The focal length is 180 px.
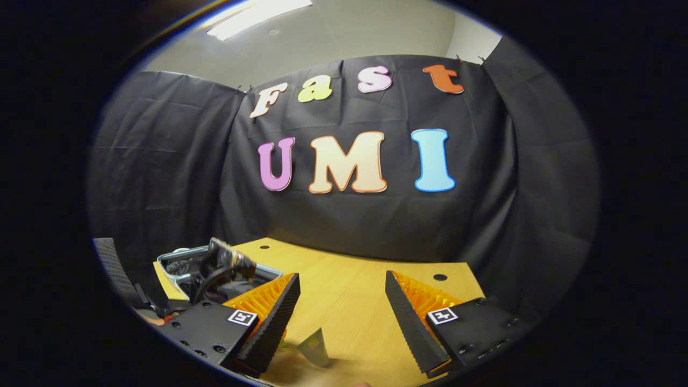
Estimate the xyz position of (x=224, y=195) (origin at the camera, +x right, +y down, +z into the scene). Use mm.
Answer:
(-884, -23, 1051)

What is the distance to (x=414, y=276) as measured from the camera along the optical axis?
0.537m

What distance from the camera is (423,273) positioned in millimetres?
542

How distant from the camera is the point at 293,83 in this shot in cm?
92.9

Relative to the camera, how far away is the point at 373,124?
74.5 cm

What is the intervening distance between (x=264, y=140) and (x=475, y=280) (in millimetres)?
1335

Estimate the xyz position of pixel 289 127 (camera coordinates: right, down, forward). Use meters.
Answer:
(-0.313, -0.464, 0.887)

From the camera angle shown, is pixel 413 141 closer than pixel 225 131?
Yes

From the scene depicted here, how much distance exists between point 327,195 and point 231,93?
133.3cm

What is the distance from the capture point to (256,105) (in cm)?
102.3

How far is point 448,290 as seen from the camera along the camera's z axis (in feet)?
1.323

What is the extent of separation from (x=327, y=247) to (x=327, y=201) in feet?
0.874

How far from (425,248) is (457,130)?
2.070 ft

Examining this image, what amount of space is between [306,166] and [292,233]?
411 millimetres

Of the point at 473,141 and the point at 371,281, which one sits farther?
the point at 473,141

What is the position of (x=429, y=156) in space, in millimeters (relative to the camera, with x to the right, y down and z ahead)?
(373, -204, 661)

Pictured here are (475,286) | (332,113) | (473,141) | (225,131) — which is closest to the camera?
(475,286)

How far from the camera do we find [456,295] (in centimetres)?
36.6

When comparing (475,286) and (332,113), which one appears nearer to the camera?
(475,286)

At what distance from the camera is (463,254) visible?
611 mm

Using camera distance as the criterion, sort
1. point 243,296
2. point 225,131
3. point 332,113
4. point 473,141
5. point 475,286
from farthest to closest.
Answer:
point 225,131
point 332,113
point 473,141
point 475,286
point 243,296

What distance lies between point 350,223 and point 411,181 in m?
0.346

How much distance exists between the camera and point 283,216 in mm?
892
